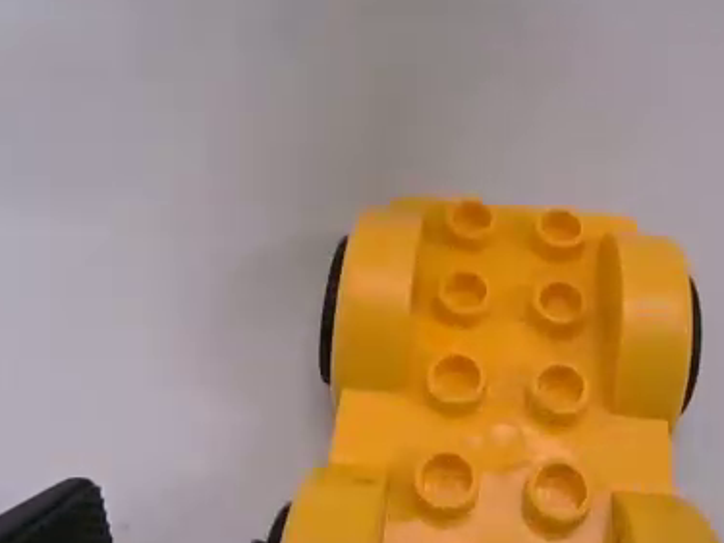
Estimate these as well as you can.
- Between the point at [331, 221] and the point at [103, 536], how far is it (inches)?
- ~3.4 in.
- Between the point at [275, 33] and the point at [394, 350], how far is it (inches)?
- ~5.0 in.
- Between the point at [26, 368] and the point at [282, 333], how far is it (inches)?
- ~1.9 in.
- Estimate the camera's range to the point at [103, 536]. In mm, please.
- ~101 mm.
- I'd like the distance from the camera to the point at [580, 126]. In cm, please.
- ~18.6 cm.
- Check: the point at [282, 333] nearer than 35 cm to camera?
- Yes.
